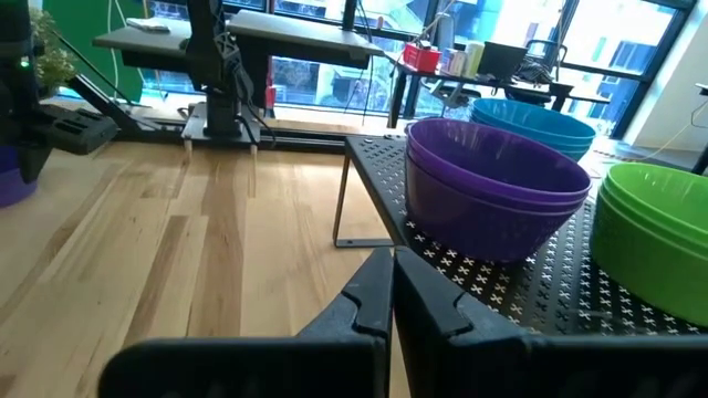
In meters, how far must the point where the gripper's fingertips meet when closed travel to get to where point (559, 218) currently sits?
0.137

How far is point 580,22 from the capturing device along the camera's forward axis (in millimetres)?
3607

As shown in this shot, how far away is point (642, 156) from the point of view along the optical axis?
13.399 feet

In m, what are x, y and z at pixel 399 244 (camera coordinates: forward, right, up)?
(0.238, 0.027, -0.030)

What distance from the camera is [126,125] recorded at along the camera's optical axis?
0.584 m

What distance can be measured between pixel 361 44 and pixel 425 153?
1023 mm

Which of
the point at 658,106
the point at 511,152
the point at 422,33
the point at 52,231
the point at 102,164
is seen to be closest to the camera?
the point at 511,152

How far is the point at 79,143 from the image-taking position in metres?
0.330

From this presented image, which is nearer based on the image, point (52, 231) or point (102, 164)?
point (52, 231)

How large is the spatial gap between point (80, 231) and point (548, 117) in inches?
20.43

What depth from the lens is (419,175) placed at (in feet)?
0.719

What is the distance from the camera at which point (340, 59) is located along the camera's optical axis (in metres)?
1.113

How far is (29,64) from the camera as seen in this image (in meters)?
0.322

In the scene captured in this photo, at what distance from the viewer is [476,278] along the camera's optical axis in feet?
0.685

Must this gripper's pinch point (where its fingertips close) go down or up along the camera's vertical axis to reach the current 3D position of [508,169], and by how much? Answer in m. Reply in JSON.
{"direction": "up", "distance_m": 0.042}

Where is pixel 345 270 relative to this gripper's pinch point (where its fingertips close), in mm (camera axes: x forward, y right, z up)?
(298, -26, -61)

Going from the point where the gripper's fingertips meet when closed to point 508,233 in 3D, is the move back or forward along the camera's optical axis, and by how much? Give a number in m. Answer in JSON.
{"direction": "forward", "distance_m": 0.094}

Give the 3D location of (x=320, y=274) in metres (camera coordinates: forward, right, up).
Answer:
(0.393, -0.042, -0.082)

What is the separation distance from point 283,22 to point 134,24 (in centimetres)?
48.6

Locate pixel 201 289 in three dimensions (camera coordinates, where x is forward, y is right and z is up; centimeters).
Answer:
(34.7, -15.2, -8.6)

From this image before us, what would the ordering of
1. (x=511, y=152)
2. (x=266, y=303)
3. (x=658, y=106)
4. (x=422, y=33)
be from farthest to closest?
(x=658, y=106) → (x=422, y=33) → (x=266, y=303) → (x=511, y=152)

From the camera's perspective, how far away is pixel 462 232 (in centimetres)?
21.2

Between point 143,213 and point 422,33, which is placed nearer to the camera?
point 143,213

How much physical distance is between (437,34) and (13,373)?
3.497 meters

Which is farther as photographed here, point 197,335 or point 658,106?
point 658,106

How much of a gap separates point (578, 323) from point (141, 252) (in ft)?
1.287

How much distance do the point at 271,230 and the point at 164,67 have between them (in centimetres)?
82.3
